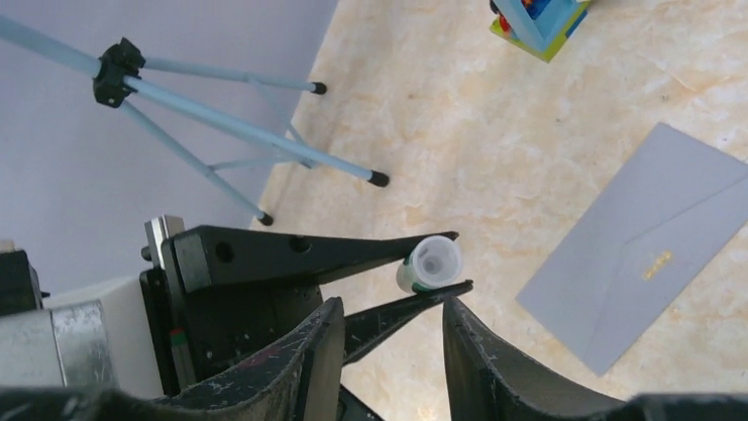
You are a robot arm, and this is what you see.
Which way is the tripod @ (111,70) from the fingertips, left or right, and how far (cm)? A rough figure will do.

left 28 cm

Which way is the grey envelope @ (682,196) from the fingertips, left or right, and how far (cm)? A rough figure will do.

right 25 cm

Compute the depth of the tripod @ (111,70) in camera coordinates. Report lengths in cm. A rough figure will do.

42 cm

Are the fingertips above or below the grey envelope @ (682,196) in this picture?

below

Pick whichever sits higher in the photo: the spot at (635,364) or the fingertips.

the fingertips

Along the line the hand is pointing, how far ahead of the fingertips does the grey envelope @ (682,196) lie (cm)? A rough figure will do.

20 cm

